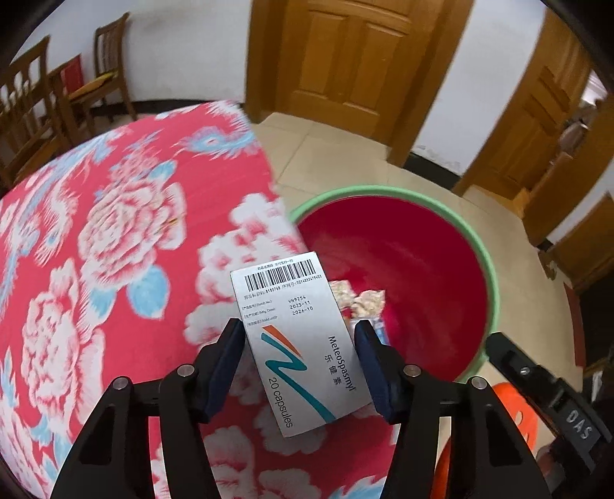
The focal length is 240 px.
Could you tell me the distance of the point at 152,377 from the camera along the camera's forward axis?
0.358 feet

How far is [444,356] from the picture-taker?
0.788ft

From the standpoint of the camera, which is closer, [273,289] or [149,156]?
[273,289]

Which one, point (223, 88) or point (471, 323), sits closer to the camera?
point (471, 323)

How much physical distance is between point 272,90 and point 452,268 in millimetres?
1462

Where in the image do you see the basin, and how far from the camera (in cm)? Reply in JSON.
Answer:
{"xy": [489, 269], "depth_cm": 20.5}

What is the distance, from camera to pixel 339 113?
4.081 ft

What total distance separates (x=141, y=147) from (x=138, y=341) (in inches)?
9.16

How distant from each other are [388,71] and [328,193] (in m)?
1.272

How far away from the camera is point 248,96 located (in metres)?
1.094

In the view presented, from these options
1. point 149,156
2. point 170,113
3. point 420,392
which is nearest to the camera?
point 420,392

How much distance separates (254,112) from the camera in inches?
46.75

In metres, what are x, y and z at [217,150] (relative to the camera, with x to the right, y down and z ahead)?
(-0.089, -0.118, 0.218)

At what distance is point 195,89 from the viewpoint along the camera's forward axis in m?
1.099

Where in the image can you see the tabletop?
(96,238)

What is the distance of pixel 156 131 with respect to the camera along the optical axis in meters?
0.235

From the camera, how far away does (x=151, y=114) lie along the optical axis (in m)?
1.254

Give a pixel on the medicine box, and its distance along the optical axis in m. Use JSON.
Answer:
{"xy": [297, 342], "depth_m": 0.110}

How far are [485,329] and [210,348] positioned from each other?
0.813 feet

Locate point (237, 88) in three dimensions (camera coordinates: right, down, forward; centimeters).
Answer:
(-37.8, -102.0, 107.6)
